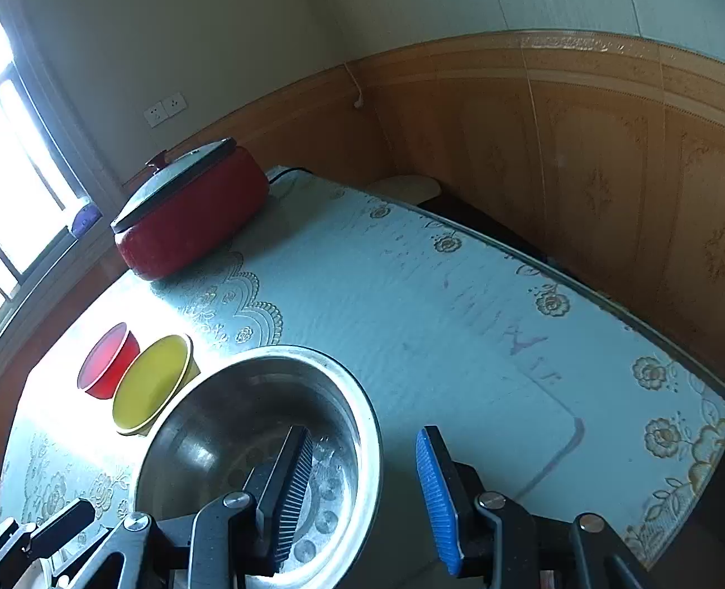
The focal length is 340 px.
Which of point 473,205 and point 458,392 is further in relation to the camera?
point 473,205

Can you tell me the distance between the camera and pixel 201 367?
0.333m

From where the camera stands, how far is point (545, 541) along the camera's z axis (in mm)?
58

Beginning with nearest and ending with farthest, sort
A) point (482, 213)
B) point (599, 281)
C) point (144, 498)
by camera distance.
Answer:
point (144, 498) → point (599, 281) → point (482, 213)

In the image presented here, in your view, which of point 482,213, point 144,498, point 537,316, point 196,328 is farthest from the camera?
point 482,213

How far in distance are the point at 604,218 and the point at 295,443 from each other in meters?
1.096

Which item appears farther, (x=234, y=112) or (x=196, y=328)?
(x=234, y=112)

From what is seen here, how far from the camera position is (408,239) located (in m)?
0.371

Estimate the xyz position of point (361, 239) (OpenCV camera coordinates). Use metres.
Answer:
(-0.002, -0.065, 0.404)

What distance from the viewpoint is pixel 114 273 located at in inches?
48.57

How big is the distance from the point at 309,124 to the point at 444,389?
1.518 m

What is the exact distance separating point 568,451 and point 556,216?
1.082 m

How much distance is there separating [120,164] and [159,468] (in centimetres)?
140.8

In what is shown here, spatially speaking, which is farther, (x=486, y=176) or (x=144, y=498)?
(x=486, y=176)

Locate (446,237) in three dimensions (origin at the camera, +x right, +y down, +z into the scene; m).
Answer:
(0.088, -0.061, 0.351)

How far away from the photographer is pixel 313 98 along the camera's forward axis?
54.74 inches

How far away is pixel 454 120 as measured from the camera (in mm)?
1147

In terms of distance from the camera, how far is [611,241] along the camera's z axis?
0.854 metres

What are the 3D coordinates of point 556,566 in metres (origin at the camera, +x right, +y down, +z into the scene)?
(0.047, 0.063, 0.053)

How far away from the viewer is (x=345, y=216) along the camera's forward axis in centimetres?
46.8

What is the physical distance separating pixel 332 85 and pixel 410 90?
408 mm

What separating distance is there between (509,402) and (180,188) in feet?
1.806

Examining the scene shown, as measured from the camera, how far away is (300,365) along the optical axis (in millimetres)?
197
